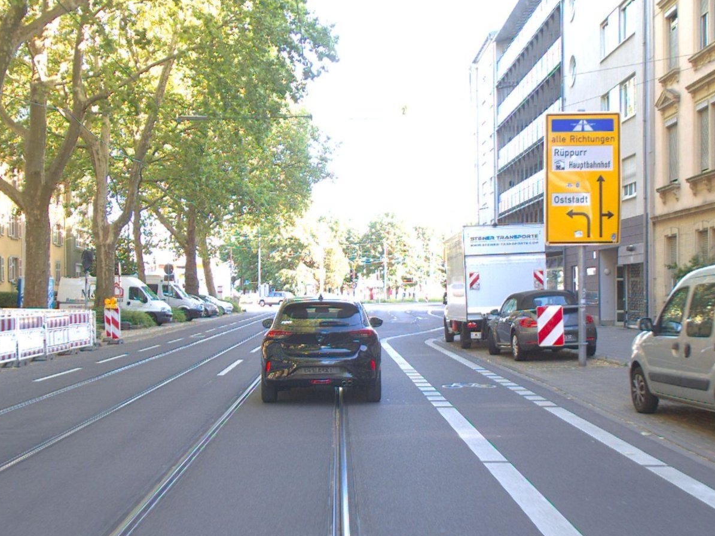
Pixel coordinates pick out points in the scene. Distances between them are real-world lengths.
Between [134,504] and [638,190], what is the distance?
1162 inches

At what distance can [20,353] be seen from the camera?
862 inches

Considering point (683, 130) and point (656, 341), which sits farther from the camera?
point (683, 130)

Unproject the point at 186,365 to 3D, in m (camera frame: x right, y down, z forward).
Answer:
(-3.66, 1.99, 20.57)

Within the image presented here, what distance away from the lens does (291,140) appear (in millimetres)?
71049

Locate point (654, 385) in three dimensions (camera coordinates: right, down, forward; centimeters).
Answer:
(369, 140, 1194)

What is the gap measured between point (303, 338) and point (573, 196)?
8.33m

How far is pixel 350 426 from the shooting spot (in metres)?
11.1

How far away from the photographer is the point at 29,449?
32.0 feet

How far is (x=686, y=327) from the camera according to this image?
425 inches

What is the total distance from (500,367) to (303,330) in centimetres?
749

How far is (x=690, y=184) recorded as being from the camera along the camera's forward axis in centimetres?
2865

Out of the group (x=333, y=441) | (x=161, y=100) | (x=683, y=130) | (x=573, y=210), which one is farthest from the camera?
(x=161, y=100)

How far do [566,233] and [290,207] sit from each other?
5958 centimetres

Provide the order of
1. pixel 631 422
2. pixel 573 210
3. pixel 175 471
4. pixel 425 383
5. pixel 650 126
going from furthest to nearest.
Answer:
pixel 650 126
pixel 573 210
pixel 425 383
pixel 631 422
pixel 175 471

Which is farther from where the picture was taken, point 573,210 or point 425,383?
point 573,210

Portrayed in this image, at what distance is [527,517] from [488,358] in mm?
15798

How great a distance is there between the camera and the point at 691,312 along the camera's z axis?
1081 centimetres

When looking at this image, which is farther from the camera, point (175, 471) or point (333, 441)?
point (333, 441)

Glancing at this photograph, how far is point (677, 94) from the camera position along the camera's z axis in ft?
98.3

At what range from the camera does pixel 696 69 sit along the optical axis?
93.9ft

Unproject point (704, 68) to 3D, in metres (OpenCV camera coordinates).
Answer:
(10.07, -5.52, 28.08)

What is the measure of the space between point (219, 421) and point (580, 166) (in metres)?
10.3
